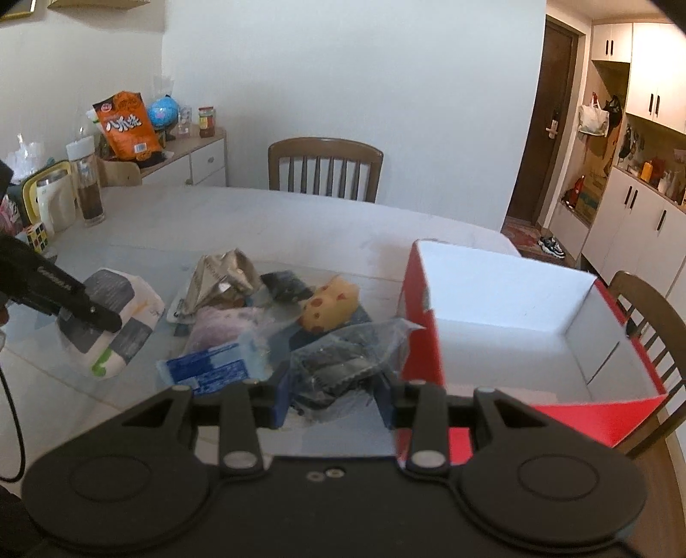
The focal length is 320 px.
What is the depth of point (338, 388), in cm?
12.0
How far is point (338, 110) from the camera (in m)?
1.28
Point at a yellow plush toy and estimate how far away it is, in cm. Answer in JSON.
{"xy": [334, 303], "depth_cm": 36.1}
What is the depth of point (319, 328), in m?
0.36
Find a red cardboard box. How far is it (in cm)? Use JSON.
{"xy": [532, 330], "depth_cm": 42.7}
